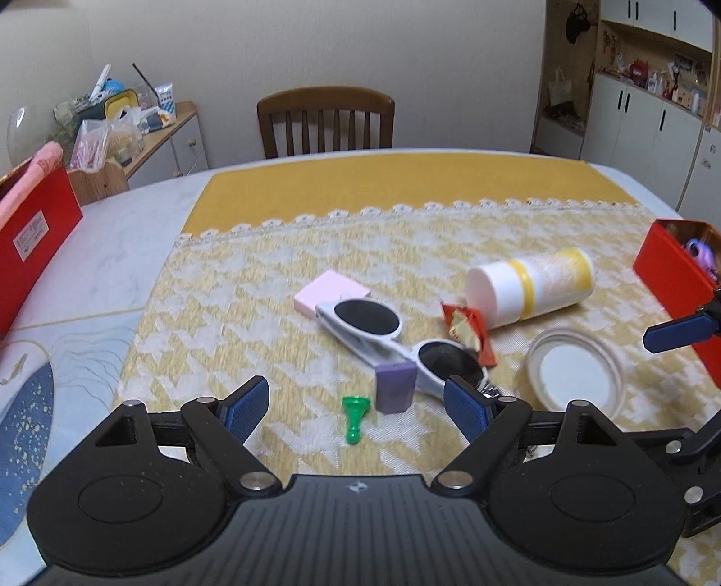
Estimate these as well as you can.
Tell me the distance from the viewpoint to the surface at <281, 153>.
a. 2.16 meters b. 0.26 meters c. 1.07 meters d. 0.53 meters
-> c
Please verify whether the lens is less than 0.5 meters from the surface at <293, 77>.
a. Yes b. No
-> b
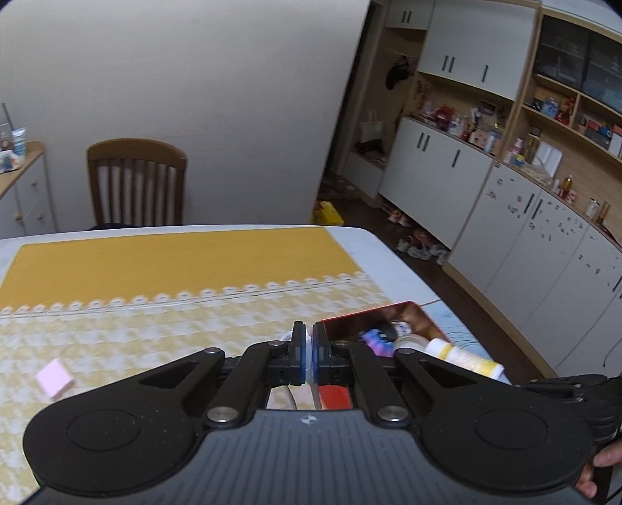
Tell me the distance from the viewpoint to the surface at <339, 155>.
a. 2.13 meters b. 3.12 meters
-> b
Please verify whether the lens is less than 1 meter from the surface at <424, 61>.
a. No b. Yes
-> a
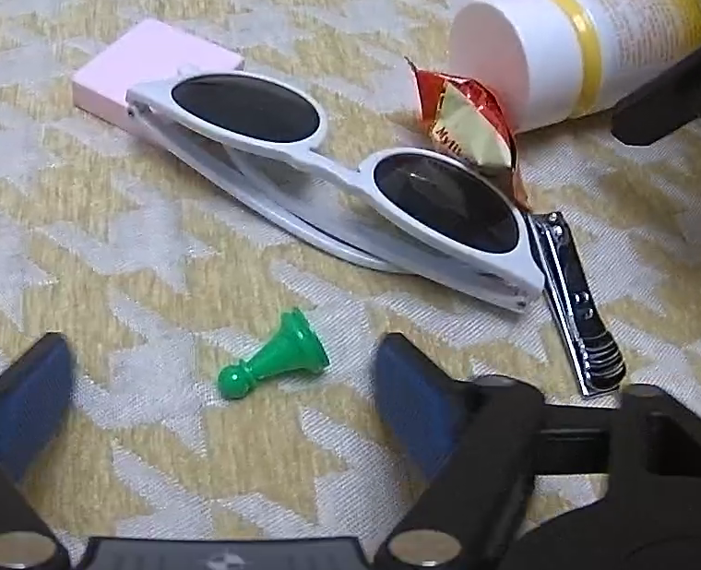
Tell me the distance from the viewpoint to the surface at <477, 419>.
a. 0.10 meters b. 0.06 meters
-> a
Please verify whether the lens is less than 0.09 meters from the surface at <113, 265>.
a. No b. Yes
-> a
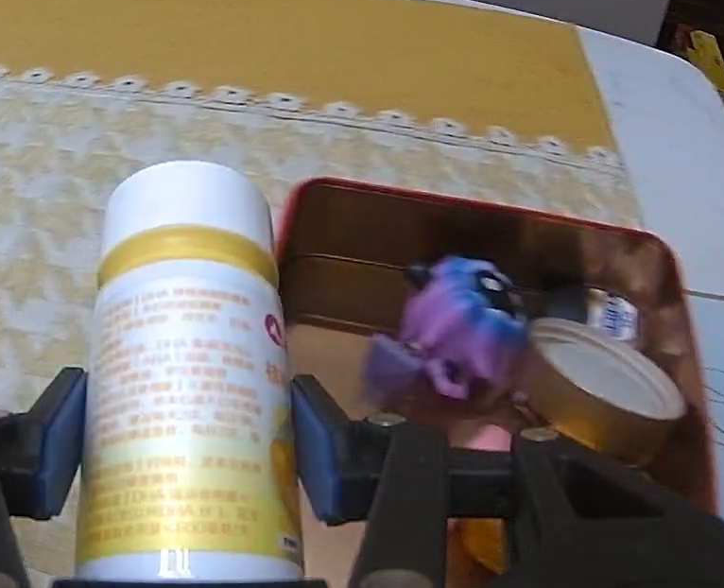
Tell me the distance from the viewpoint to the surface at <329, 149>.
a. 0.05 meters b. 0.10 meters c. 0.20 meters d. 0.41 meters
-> d
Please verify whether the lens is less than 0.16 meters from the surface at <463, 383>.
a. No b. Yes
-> a
